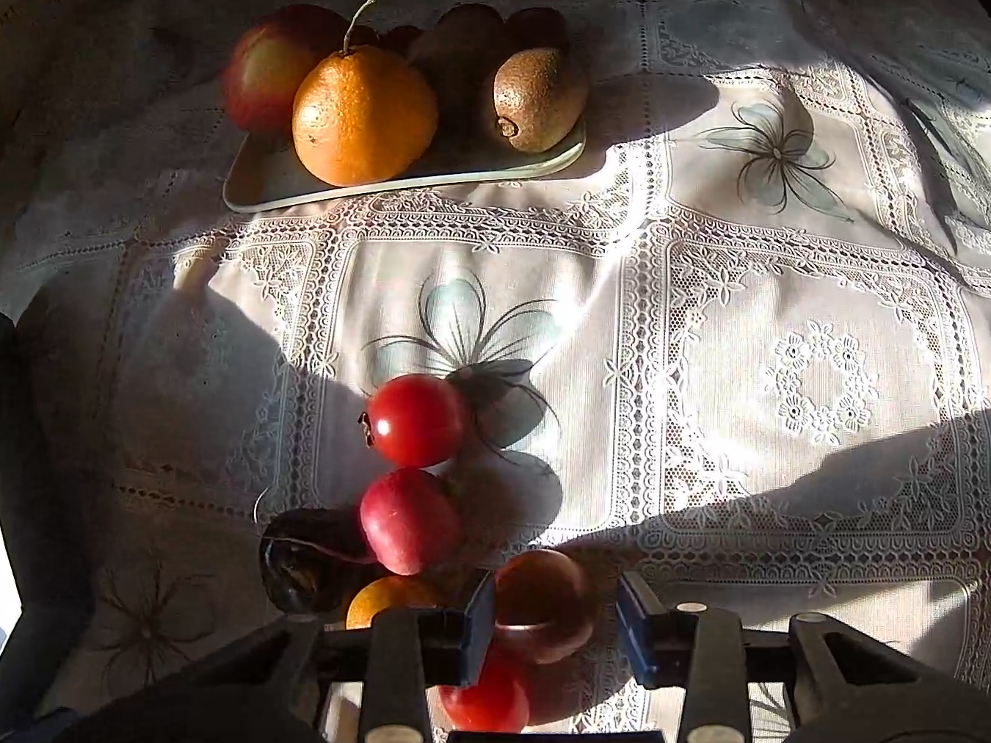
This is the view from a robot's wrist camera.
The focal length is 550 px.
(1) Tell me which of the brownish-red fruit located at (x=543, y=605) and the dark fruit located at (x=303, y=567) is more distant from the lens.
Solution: dark fruit
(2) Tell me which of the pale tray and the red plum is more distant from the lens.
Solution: pale tray
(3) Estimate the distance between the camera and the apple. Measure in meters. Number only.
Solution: 0.180
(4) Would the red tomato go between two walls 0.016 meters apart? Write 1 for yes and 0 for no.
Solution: 0
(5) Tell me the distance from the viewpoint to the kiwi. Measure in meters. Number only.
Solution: 0.193
